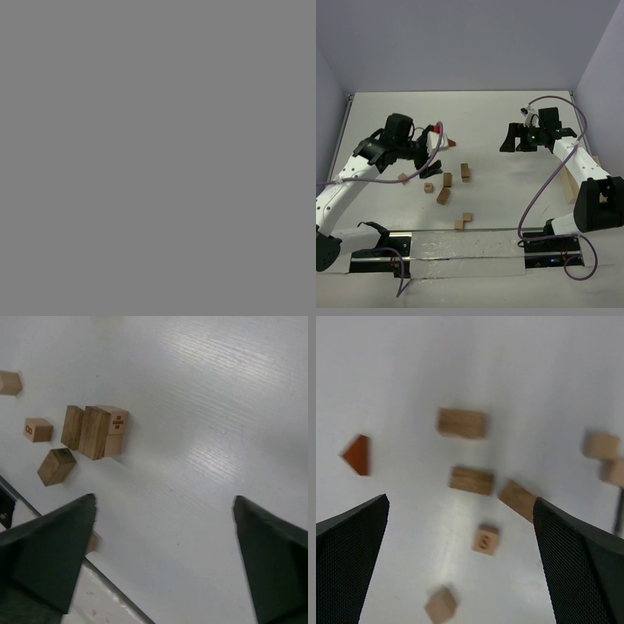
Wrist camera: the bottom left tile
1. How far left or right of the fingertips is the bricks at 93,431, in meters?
0.089 m left.
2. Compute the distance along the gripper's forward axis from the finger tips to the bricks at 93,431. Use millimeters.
About 140 mm.
